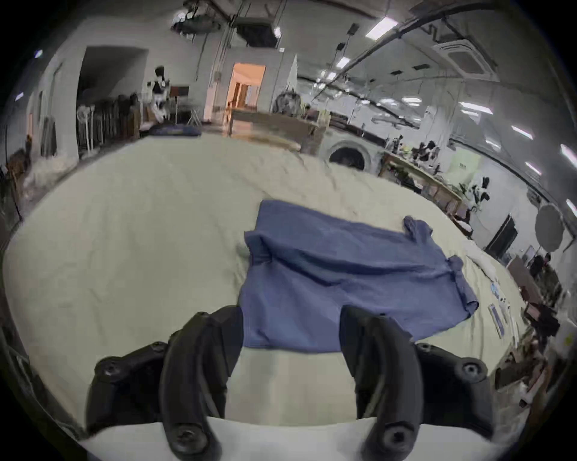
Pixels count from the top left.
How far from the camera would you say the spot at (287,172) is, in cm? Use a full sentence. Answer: Seen from the camera, the spot at (287,172) lies at a depth of 57.2 centimetres.
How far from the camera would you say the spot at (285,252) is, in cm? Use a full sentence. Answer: Seen from the camera, the spot at (285,252) lies at a depth of 25.8 centimetres.
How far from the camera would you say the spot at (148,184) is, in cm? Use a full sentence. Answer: Seen from the camera, the spot at (148,184) lies at a depth of 31.5 centimetres.
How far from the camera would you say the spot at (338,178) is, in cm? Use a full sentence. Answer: Seen from the camera, the spot at (338,178) lies at a depth of 68.0 centimetres.
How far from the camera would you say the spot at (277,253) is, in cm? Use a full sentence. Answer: Seen from the camera, the spot at (277,253) lies at a depth of 25.7 centimetres.
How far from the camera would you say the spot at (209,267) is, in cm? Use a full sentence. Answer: Seen from the camera, the spot at (209,267) lies at a depth of 22.0 centimetres.
